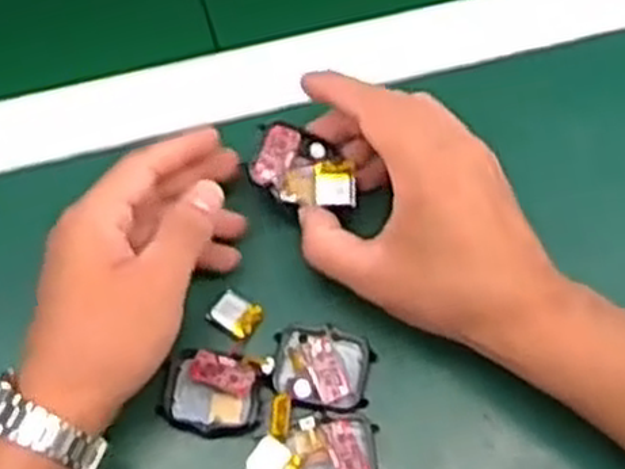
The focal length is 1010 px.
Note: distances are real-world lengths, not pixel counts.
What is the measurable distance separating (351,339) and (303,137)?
0.330ft

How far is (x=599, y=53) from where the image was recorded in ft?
2.521

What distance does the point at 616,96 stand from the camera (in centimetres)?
77.6

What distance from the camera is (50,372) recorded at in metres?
0.408

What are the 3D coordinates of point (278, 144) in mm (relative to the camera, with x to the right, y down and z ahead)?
(-16, -43, 485)

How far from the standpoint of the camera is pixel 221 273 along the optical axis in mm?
487

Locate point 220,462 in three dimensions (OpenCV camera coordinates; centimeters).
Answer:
(-4.2, 10.4, 45.9)

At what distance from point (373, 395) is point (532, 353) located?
8.3cm

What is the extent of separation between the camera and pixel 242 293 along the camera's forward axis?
49.0cm

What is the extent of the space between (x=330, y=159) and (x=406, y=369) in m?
0.108

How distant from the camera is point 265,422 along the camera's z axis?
0.464 m

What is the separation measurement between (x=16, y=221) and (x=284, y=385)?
0.527ft

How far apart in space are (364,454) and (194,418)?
0.079m

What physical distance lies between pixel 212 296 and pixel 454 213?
0.429 ft

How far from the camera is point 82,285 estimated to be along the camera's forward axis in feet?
1.366

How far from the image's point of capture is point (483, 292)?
16.94 inches

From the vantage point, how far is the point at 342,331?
1.579 feet

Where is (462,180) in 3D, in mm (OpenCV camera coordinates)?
(65, -23, 433)
